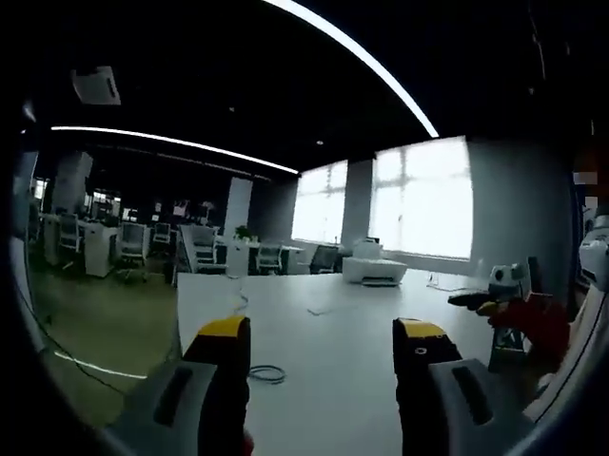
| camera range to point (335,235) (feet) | 13.0 |
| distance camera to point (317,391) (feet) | 0.9 |
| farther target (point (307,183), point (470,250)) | point (307,183) |
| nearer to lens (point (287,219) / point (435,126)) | point (435,126) |
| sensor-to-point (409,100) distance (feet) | 5.4 |
